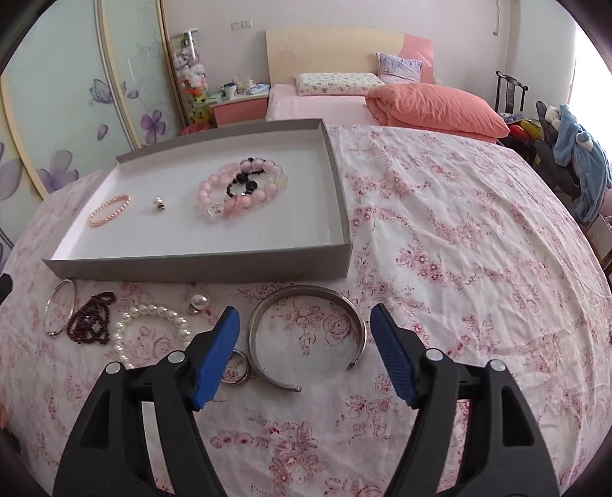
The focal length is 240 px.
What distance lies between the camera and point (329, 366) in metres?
0.118

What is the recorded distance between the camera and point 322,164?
235mm

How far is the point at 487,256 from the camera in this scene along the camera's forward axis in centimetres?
15.8

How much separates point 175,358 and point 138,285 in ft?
0.407

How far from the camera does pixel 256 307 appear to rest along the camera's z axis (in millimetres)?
138

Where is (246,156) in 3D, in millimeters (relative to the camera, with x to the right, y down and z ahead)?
(-72, -110, 263)

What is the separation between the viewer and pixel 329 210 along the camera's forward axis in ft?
0.631

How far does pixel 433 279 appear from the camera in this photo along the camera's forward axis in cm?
14.9

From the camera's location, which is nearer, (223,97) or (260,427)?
(260,427)

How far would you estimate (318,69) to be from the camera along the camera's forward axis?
5.128 feet

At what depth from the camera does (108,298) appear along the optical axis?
145mm

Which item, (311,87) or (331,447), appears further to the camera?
(311,87)

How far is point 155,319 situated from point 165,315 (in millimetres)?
12

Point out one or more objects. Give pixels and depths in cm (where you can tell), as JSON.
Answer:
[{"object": "small pearl charm", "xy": [159, 203], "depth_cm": 21.4}, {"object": "thin silver bangle", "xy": [48, 312]}, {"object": "small ring", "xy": [235, 371]}, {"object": "white pearl bracelet", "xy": [145, 312]}, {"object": "silver cuff", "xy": [306, 291], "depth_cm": 14.7}, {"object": "grey tray", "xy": [199, 266], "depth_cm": 13.5}]

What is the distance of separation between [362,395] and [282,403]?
0.140 feet

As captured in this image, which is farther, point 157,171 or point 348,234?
point 157,171

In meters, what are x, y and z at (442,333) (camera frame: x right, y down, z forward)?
(0.086, 0.054, 0.123)

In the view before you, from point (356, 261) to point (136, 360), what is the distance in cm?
17.1
